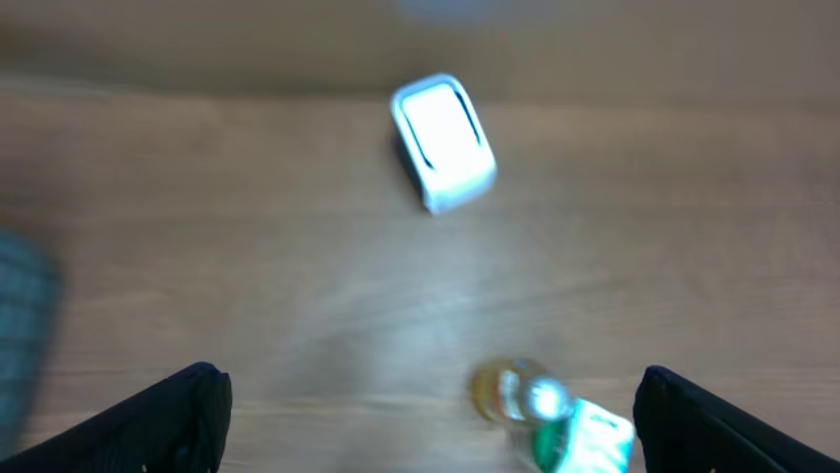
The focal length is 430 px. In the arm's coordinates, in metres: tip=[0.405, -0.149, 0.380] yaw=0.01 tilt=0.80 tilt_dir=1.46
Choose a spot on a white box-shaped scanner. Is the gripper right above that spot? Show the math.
White box-shaped scanner: pixel (448, 146)
Going straight down, the gripper lands at: (373, 386)
Offset right in the image ≈ 0.070 m
Offset up in the image ≈ 0.254 m
Image right, in the arm's axes = (cos(yaw), sin(yaw)) = (cos(0.01), sin(0.01)) = (1.000, 0.010)
Image up, in the arm's axes = (-sin(yaw), cos(yaw)) = (-0.010, 1.000)
Move = offset right × image right + offset up × image up = 0.070 × (1.000, 0.010) + 0.254 × (-0.010, 1.000) = (0.067, 0.255) m
Target = tip + move = (0.405, -0.149) + (0.067, 0.255) = (0.472, 0.106) m
Length of the move = √(0.067² + 0.255²) = 0.264 m
Lined up (within 0.02 m)? 0.264 ≥ 0.02, so no
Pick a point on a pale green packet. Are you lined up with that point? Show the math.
Pale green packet: pixel (582, 444)
Going straight down, the gripper lands at: (373, 386)
Offset right in the image ≈ 0.175 m
Offset up in the image ≈ -0.046 m
Image right, in the arm's axes = (cos(yaw), sin(yaw)) = (cos(0.01), sin(0.01)) = (1.000, 0.010)
Image up, in the arm's axes = (-sin(yaw), cos(yaw)) = (-0.010, 1.000)
Move = offset right × image right + offset up × image up = 0.175 × (1.000, 0.010) + (-0.046) × (-0.010, 1.000) = (0.175, -0.044) m
Target = tip + move = (0.405, -0.149) + (0.175, -0.044) = (0.580, -0.193) m
Length of the move = √(0.175² + (-0.044)²) = 0.180 m
Lined up (within 0.02 m)? 0.180 ≥ 0.02, so no
